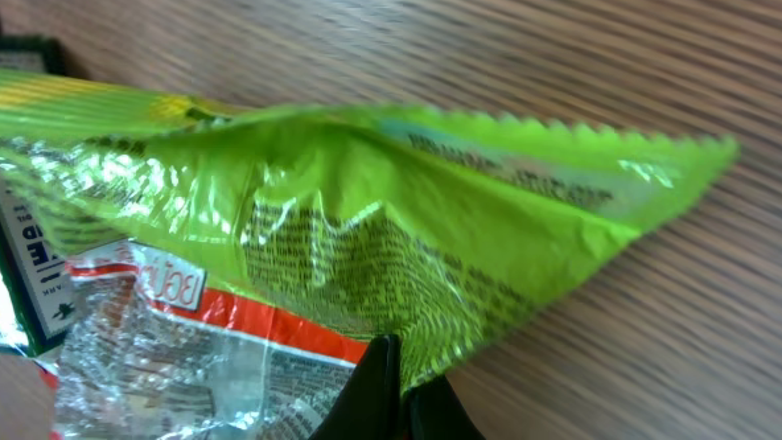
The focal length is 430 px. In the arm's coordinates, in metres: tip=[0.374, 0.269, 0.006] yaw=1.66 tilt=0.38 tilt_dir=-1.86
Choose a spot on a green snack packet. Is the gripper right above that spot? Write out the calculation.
Green snack packet: at (410, 221)
Going straight down, the gripper lands at: (419, 322)
Offset right in the image ≈ 0.004 m
Offset up in the image ≈ 0.034 m
Image right, in the arm's axes = (cos(yaw), sin(yaw)) = (cos(1.66), sin(1.66)) = (-0.089, 0.996)
Image up, in the arm's axes = (-sin(yaw), cos(yaw)) = (-0.996, -0.089)
Move = offset right × image right + offset up × image up = 0.004 × (-0.089, 0.996) + 0.034 × (-0.996, -0.089) = (-0.034, 0.001) m
New position = tip + move = (0.374, 0.269) + (-0.034, 0.001) = (0.340, 0.270) m
Length of the move = √((-0.034)² + 0.001²) = 0.034 m
Lined up (within 0.02 m)? 0.034 ≥ 0.02, so no
